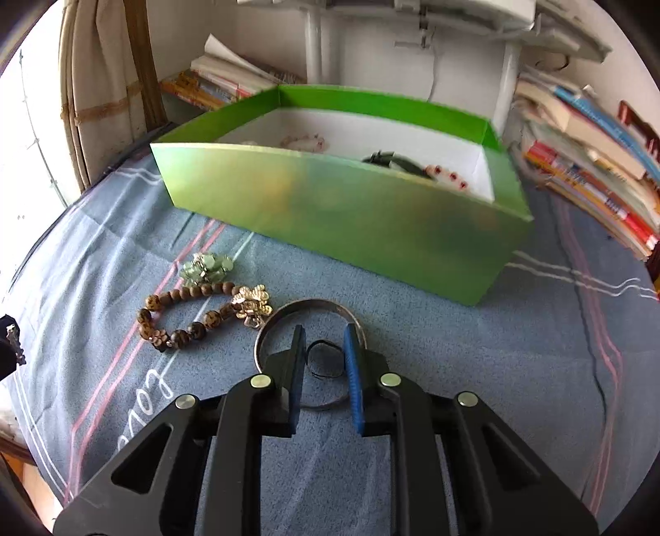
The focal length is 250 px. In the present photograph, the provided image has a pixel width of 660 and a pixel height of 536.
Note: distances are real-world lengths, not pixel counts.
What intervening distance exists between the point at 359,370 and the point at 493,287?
126 millimetres

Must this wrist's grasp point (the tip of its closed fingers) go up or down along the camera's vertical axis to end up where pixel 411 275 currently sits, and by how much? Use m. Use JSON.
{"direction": "up", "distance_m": 0.032}

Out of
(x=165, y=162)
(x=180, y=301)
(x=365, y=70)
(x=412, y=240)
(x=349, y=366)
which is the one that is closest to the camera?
(x=349, y=366)

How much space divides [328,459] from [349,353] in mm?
54

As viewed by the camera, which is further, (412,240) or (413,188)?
(412,240)

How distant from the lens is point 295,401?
0.253 ft

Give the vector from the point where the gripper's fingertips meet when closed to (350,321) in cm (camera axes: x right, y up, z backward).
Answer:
(1.2, 0.7, -0.9)

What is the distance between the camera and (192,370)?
0.12 m

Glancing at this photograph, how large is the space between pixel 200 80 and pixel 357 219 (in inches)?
18.14

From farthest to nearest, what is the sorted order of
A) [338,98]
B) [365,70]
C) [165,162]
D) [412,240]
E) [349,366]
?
[365,70]
[338,98]
[165,162]
[412,240]
[349,366]

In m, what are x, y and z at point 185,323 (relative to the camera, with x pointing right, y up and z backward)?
(-0.088, -0.035, -0.139)

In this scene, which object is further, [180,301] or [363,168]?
[180,301]

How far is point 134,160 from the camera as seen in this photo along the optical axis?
33.3 cm

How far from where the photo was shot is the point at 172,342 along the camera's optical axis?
12.4 cm

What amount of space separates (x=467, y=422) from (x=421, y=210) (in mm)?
91

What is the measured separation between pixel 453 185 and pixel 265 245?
0.19m

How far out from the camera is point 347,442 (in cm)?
9.8

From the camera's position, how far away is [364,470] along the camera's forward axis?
88 mm

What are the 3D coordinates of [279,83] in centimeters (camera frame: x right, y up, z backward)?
(-7.9, 31.4, -34.2)

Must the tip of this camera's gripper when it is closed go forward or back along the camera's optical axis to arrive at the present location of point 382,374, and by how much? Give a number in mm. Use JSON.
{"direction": "back", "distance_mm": 47}

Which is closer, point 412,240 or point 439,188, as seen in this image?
point 439,188

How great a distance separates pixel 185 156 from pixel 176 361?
0.14 m

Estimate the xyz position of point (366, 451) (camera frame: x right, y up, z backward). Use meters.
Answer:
(0.019, -0.085, -0.094)

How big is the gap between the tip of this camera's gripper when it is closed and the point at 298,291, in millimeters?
38

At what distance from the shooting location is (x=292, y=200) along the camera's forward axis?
14.4cm

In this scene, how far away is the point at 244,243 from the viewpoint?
0.18 meters

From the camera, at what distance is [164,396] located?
10.8 centimetres
